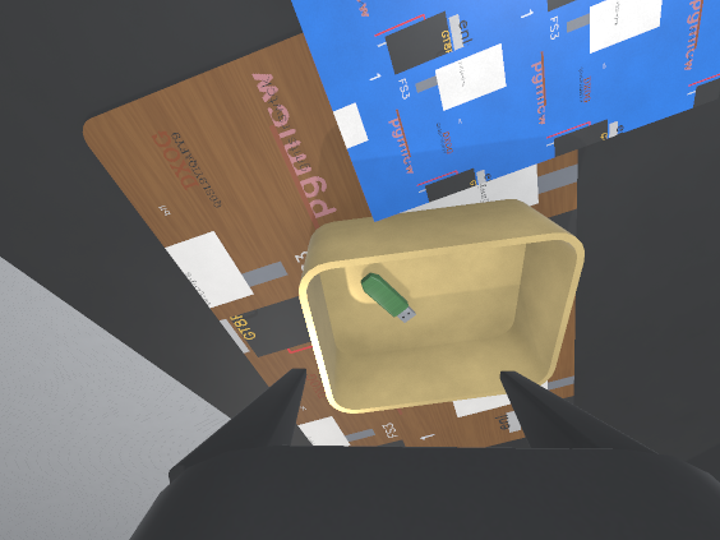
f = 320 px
Q1. farther from camera: the surface at <180, 110> or the bin at <447, 298>? Reply in plain English.
A1. Of the surface at <180, 110> and the bin at <447, 298>, the more remote from the camera is the bin at <447, 298>.

Q2. If I'm looking through this camera, how far away is the book at <504, 59>? Reply in plain English.
A2. The book at <504, 59> sits 15.9 cm from the camera.

Q3. I need the actual distance from the bin at <447, 298> to the surface at <673, 21>, not the on-screen one. Reply in plain English.
A3. The real-world distance between the bin at <447, 298> and the surface at <673, 21> is approximately 19.9 cm.

Q4. How far is the plug at <387, 296> away from the book at <504, 59>? Reply in plain English.
A4. The straight-line distance between the plug at <387, 296> and the book at <504, 59> is 16.1 cm.

